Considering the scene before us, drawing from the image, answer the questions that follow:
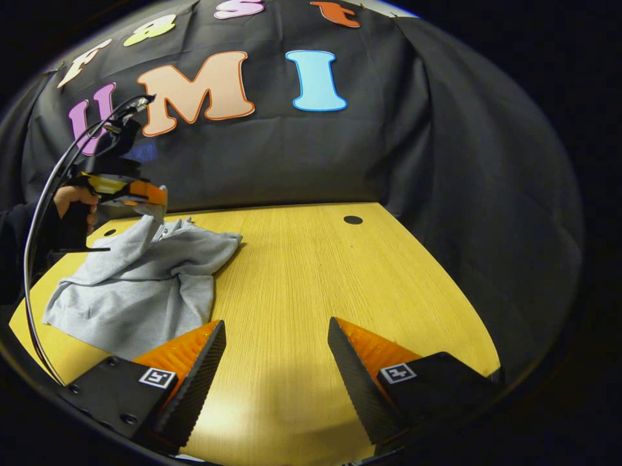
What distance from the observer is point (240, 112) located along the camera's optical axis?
499mm

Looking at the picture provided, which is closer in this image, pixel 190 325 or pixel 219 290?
pixel 190 325

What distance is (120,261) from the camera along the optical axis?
0.287 metres

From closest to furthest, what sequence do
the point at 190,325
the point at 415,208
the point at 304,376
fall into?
the point at 304,376, the point at 190,325, the point at 415,208

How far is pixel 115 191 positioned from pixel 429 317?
511 millimetres

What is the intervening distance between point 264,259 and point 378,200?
0.491m

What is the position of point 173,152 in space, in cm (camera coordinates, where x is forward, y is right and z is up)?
(51.1, -42.6, 30.3)

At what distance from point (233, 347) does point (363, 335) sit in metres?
0.195

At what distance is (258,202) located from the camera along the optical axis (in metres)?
0.656

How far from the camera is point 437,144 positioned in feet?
2.009

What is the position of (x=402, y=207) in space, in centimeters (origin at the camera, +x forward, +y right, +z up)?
(72.5, 34.8, 10.8)

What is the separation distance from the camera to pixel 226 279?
34.8cm

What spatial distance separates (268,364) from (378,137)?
71.6cm

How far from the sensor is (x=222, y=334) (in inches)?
4.79

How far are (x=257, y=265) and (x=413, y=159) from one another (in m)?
0.660

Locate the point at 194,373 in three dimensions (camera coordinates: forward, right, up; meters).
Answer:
(0.064, -0.051, -0.076)

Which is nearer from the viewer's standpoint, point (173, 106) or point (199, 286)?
point (199, 286)

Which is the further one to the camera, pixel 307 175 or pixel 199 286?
pixel 307 175

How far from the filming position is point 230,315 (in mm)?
271

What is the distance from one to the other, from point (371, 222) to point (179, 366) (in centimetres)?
55.6

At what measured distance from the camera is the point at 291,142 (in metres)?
0.570

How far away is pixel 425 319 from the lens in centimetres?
26.1

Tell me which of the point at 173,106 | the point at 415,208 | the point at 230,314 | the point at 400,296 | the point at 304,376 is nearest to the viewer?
the point at 304,376
